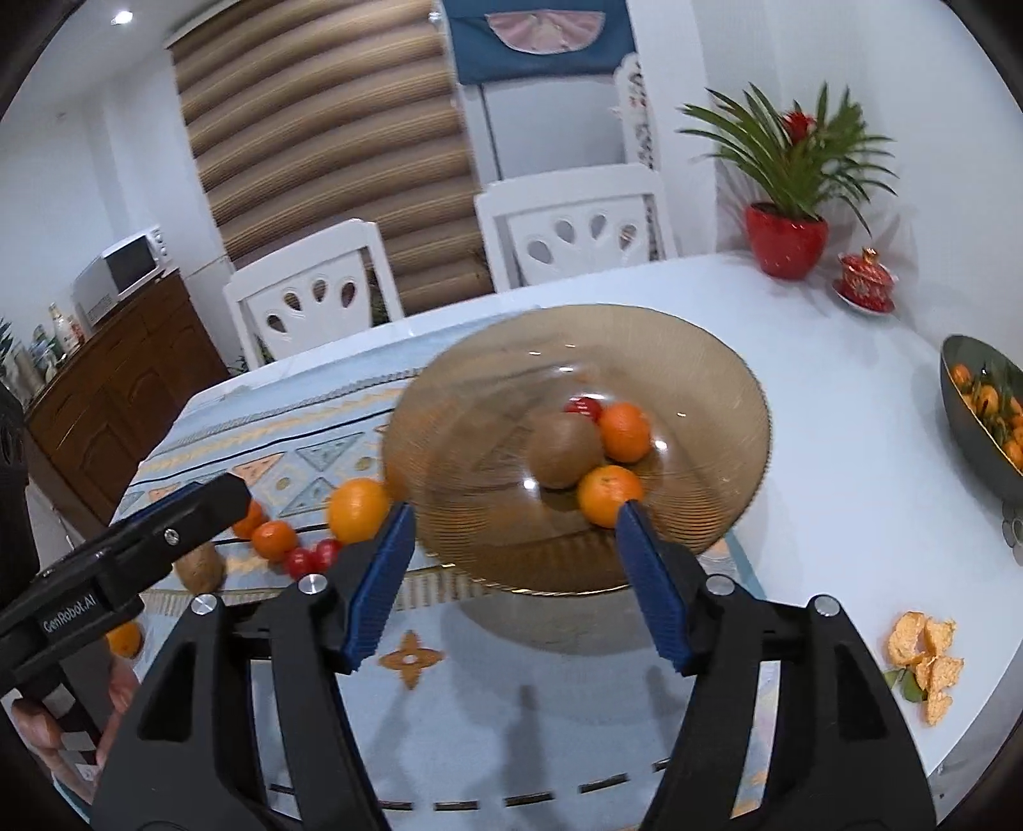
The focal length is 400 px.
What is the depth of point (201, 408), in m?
0.557
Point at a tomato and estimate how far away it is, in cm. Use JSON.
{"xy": [591, 413], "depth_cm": 30.3}
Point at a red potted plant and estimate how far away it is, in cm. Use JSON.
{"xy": [804, 160], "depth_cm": 35.9}
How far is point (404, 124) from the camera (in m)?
1.344
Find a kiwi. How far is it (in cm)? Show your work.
Pixel: (562, 448)
Opposite edges: (526, 450), (602, 450)
Apparent size = 602 - 526 = 76 px
Physical size ≈ 5.4 cm
Distance = focal length · physical size / apparent size = 400 · 5.4 / 76 = 28.4 cm
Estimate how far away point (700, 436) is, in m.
0.278
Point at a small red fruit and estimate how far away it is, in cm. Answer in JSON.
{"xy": [300, 564], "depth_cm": 25.9}
